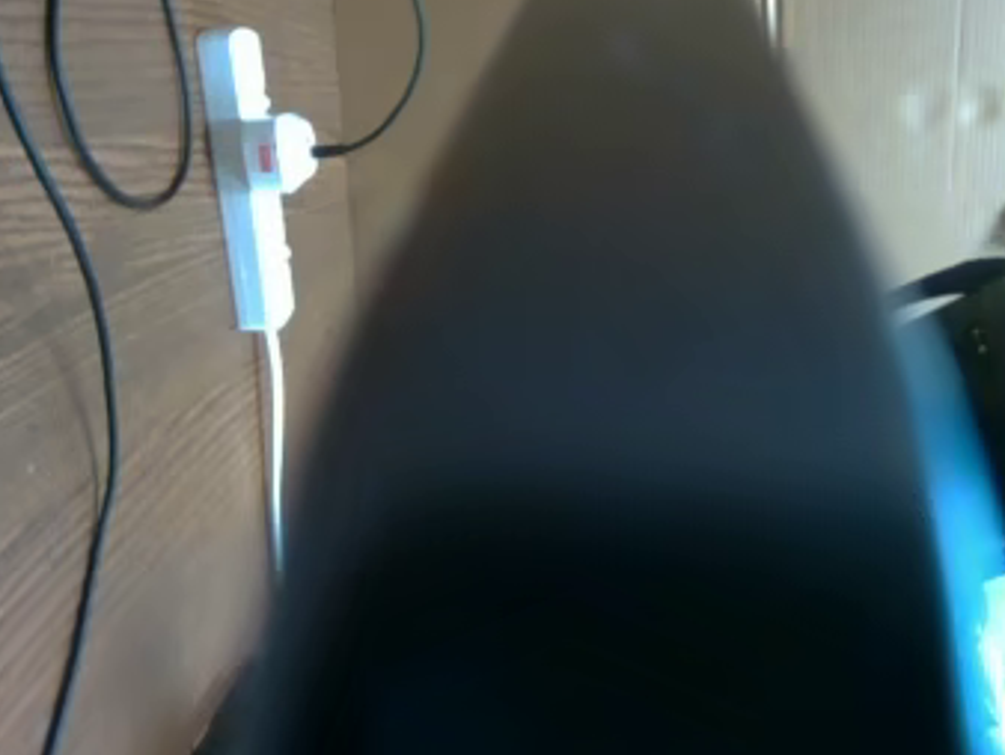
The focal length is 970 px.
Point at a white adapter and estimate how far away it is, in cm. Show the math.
Position in the image: (260, 141)
Endpoints: (245, 27), (287, 322)
Span in pixels = sqrt((287 - 245)^2 + (322 - 27)^2) = 298 px
Real span: about 20.9 cm
Distance = focal length * real span / span in pixels = 970 * 20.9 / 298 = 68.0 cm
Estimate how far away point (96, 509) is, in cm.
48.5
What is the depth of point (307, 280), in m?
0.86
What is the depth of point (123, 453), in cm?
51.6
